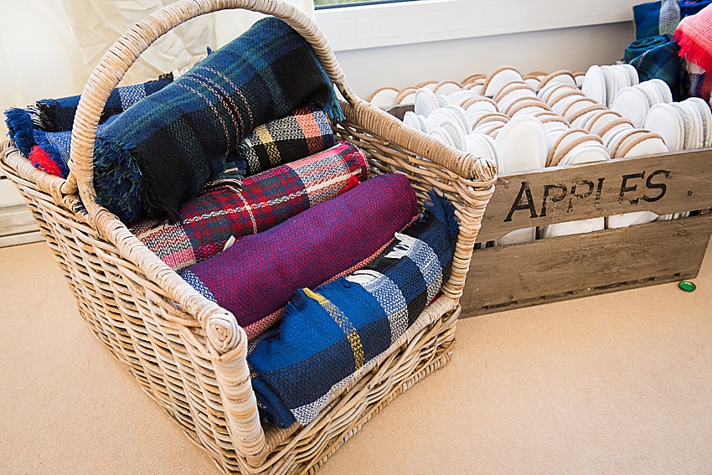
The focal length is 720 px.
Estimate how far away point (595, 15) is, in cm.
165.9
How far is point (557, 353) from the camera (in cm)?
127.4
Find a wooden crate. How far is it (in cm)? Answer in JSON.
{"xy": [599, 247], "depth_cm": 132.9}
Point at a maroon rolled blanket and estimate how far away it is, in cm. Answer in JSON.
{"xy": [304, 251], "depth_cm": 105.4}
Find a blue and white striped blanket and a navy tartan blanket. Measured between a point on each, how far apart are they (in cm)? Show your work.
Blue and white striped blanket: at (351, 319), depth: about 100.5 cm
Navy tartan blanket: at (204, 120), depth: about 105.5 cm
Gap across the image: about 35.6 cm
Depth gap = 105.5 - 100.5 = 5.0 cm
Straight-line distance = sqrt(gap across the image^2 + depth gap^2) = sqrt(35.6^2 + 5.0^2) = 35.9 cm
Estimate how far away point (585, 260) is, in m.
1.336
